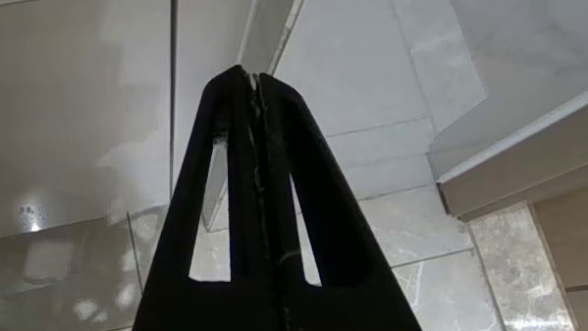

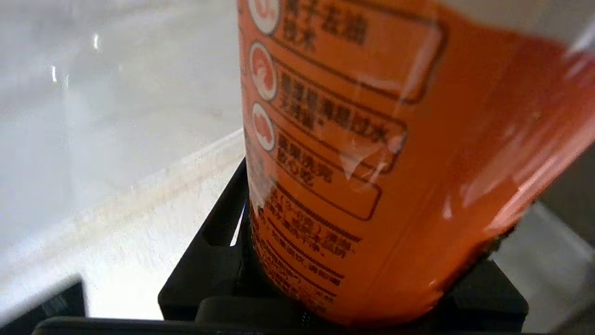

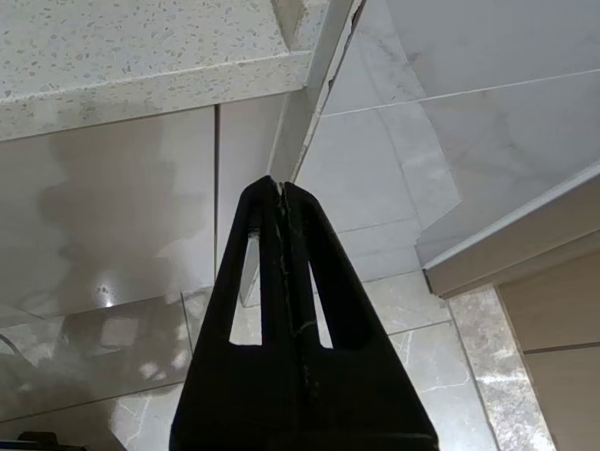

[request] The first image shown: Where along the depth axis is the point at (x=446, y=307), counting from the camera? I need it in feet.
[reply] 4.1 ft
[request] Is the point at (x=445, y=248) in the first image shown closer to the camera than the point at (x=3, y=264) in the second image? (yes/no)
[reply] no
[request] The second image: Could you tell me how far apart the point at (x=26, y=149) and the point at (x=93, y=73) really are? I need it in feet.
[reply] 0.4 ft
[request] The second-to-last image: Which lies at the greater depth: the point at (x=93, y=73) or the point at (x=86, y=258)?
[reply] the point at (x=86, y=258)
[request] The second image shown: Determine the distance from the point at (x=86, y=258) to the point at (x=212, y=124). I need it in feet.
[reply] 1.0 ft
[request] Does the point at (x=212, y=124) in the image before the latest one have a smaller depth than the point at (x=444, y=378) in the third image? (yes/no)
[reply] yes
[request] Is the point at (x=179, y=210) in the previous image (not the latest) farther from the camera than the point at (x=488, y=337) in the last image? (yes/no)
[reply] no
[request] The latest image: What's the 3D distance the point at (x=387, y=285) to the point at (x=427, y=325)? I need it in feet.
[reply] 0.4 ft
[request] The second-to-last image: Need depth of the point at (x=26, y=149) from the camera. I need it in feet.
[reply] 1.1 ft
